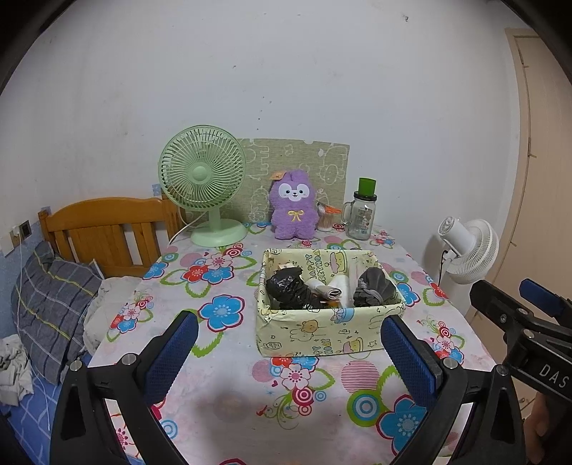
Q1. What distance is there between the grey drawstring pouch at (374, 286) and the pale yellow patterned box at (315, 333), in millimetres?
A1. 98 mm

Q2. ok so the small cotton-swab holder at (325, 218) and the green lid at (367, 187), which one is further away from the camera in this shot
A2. the small cotton-swab holder

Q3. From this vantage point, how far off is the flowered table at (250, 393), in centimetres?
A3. 23.8 cm

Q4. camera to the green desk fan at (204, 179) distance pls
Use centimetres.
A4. 45.7 cm

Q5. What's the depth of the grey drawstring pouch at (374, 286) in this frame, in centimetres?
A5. 27.5 cm

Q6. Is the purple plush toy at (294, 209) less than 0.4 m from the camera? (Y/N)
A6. N

